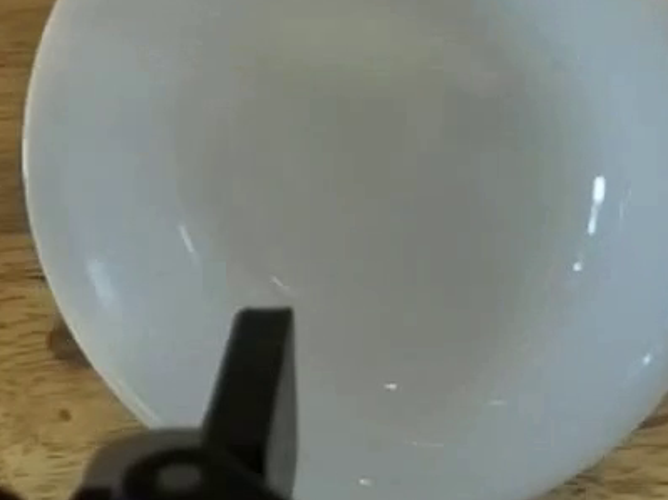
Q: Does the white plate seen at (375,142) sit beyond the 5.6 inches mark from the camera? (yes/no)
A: Yes
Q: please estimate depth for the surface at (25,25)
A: Approximately 0.276 metres
